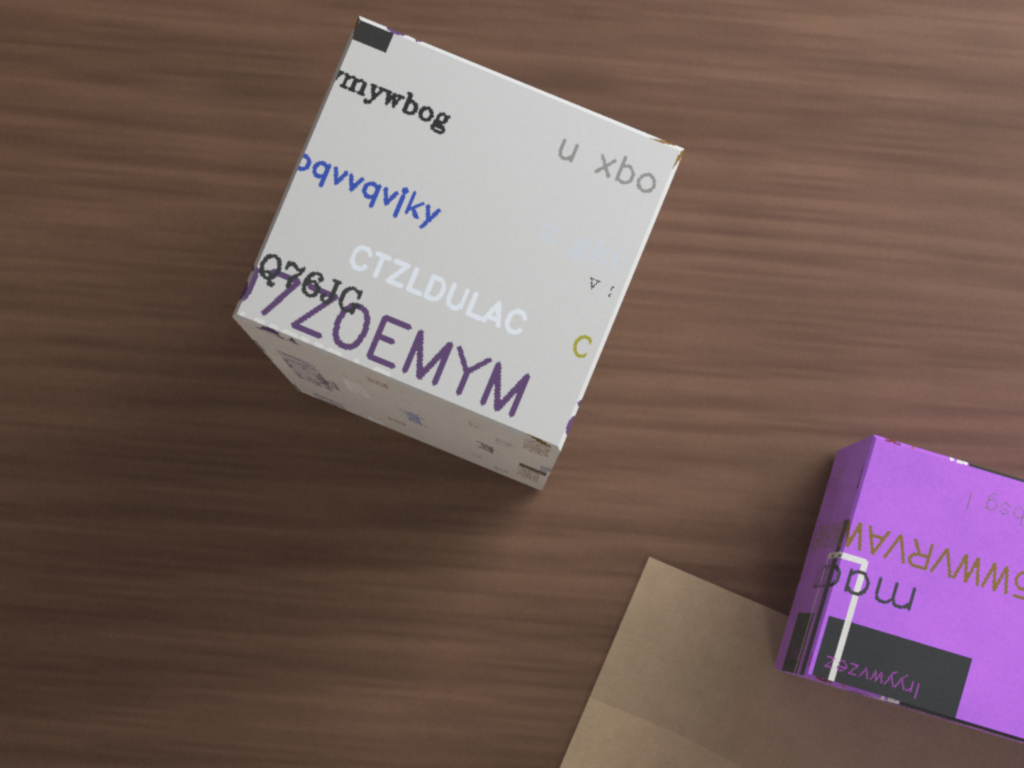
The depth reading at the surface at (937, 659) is 71.7 cm.
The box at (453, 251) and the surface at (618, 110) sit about 22.4 cm from each other.
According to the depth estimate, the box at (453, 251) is 59.2 cm from the camera.
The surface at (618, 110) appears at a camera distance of 80.6 cm.
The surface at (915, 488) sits 72.0 cm from the camera.
